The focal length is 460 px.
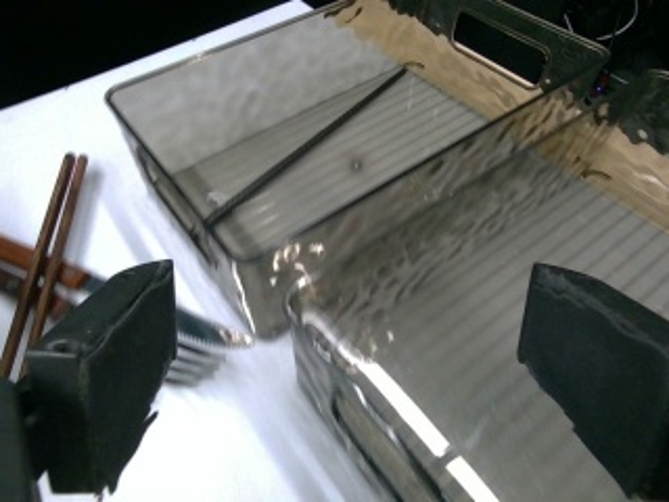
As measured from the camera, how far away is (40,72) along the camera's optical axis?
0.45 metres

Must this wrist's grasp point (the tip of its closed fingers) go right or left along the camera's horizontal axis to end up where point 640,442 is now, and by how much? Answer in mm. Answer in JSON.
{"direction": "right", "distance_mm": 44}

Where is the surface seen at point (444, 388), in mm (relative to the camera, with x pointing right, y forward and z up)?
(54, 230, -68)

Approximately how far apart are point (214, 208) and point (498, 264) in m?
0.18

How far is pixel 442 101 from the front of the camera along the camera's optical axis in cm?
37.0

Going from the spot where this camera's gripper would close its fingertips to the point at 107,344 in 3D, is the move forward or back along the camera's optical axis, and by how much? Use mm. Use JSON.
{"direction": "back", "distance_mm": 50}

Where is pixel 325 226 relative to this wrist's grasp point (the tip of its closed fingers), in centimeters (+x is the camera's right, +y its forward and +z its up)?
(-0.5, 8.3, 1.7)

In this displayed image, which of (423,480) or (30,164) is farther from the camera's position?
(30,164)

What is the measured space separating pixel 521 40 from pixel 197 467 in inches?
13.01

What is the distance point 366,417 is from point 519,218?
0.19 meters

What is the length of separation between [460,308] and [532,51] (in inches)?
8.21

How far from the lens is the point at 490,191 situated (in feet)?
0.76

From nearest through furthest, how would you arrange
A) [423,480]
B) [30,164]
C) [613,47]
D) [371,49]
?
1. [423,480]
2. [30,164]
3. [371,49]
4. [613,47]

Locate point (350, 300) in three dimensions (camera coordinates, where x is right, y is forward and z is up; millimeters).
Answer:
(7, 215, -23)

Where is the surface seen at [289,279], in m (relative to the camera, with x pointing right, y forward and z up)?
(-0.021, 0.205, -0.013)

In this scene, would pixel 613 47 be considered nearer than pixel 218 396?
No

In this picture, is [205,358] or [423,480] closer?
[423,480]

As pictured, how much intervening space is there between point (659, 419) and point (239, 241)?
241 mm

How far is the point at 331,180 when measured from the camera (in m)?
0.32

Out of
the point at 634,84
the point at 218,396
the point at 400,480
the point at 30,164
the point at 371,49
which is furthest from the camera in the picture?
the point at 371,49

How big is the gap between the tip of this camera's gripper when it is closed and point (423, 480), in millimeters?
71

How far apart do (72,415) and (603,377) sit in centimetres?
8.2

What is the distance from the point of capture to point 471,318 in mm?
253

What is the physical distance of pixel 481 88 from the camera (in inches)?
14.28

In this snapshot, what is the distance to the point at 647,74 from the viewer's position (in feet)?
0.88

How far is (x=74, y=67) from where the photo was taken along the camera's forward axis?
463mm

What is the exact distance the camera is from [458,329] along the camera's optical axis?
0.25m
